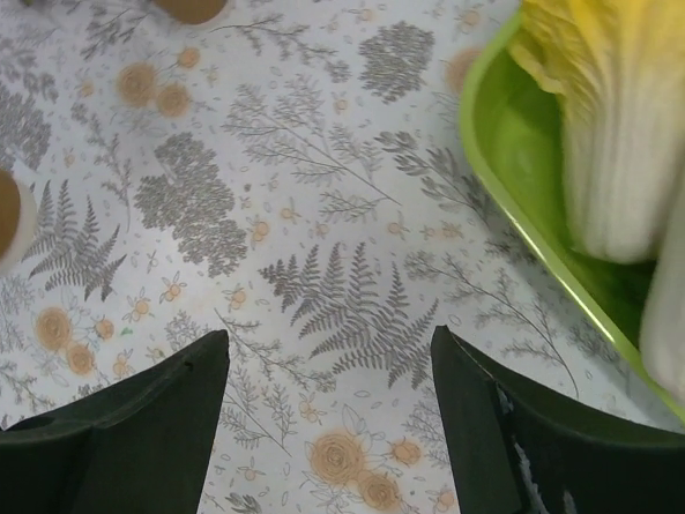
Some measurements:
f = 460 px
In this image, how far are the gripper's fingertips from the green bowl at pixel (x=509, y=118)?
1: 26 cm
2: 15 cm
1
